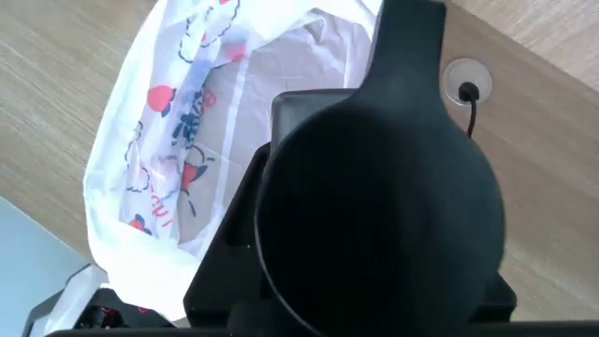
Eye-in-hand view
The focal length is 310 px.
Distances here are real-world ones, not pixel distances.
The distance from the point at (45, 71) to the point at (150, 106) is 7.1in.
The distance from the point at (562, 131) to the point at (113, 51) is 19.9in.
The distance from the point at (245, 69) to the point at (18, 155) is 10.2in.
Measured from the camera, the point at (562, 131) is 13.4in away.
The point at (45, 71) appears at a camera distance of 13.4in.
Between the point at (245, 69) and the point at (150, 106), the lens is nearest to the point at (150, 106).
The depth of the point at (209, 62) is 12.2in.
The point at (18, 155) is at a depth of 12.8in.
